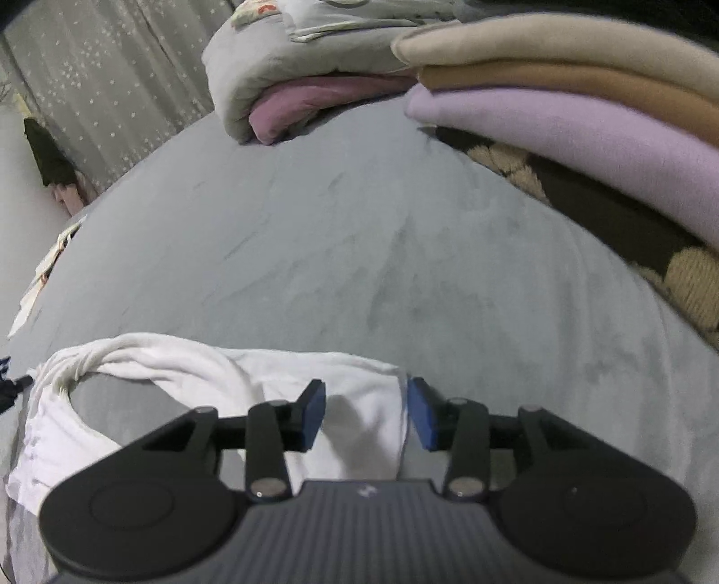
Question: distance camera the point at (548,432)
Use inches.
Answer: About 3.0 inches.

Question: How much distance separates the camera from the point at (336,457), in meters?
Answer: It's roughly 0.150 meters from the lens.

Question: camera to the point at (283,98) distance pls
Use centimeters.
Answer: Estimated at 42.4 centimeters.

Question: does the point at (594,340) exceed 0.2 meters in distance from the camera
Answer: no

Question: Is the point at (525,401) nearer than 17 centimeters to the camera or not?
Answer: yes

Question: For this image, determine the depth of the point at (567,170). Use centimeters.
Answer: 17.7 centimeters.

